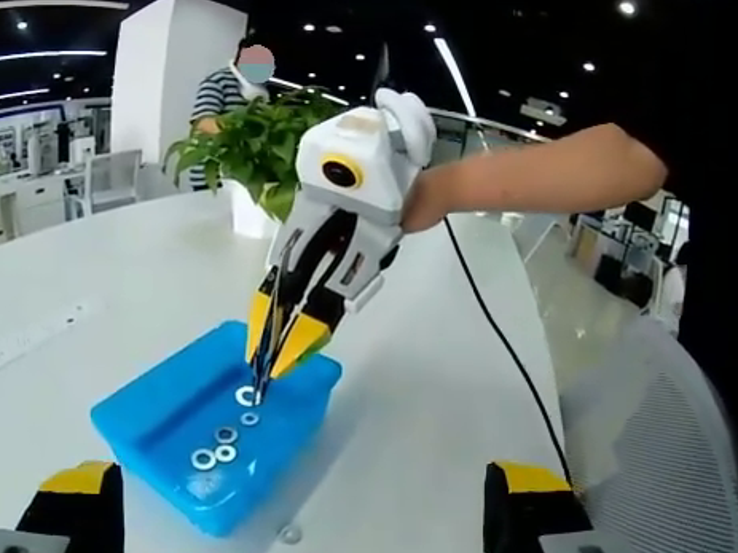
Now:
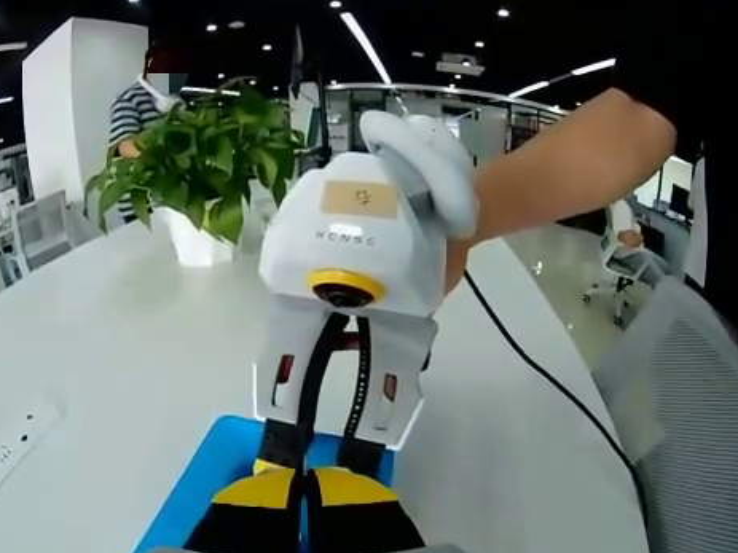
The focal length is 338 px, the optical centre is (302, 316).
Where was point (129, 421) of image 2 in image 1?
[160, 325]
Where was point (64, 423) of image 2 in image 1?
[107, 317]
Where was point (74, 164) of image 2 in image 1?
[155, 128]
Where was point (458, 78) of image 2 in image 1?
[540, 125]
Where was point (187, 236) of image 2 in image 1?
[245, 209]
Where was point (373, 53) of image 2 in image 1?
[462, 83]
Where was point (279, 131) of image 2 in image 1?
hidden
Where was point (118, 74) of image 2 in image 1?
[213, 51]
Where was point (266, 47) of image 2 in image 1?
[360, 56]
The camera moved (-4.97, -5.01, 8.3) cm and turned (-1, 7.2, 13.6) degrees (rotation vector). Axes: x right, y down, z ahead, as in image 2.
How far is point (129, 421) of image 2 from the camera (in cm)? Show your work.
Same point in image 1: (160, 325)
Lens distortion: too large to triangulate
Depth by eye ≈ 28.5 cm
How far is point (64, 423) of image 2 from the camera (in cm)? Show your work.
Same point in image 1: (107, 317)
Lens distortion: too large to triangulate
Depth by eye ≈ 27.4 cm
